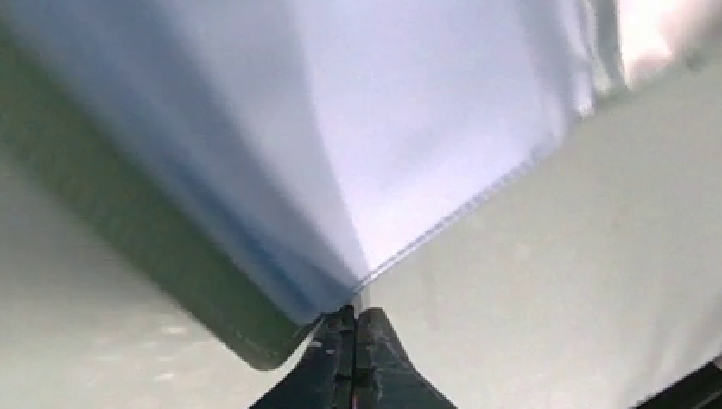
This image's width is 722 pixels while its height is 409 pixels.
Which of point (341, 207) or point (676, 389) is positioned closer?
point (341, 207)

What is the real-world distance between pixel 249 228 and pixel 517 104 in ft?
0.179

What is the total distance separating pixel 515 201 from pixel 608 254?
4.2cm

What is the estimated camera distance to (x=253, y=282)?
13.3 centimetres

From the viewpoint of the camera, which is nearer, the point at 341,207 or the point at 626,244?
the point at 341,207

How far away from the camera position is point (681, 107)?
162mm

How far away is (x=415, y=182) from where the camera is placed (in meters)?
0.138

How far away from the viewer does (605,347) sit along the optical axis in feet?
0.685

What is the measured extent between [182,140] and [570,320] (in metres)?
0.121

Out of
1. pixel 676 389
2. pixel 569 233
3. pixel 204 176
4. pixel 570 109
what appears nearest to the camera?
pixel 204 176

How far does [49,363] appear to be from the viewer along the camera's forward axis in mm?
121

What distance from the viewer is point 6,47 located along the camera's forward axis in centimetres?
9.2

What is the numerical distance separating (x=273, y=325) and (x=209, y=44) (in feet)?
0.193

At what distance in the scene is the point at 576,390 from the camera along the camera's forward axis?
0.215 meters

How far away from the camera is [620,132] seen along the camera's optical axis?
0.157 m

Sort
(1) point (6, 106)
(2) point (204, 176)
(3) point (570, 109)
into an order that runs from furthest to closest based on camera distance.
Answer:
(3) point (570, 109) > (2) point (204, 176) > (1) point (6, 106)

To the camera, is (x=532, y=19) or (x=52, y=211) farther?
(x=532, y=19)

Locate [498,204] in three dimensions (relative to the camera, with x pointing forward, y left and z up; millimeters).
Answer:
(152, -28, 0)

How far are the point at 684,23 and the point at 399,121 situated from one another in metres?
0.064

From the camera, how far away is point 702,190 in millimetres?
186

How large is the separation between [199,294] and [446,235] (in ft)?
0.167

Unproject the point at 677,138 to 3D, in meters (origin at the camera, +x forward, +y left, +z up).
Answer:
(0.168, -0.072, 0.015)

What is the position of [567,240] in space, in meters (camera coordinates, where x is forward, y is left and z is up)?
(0.170, -0.047, -0.008)
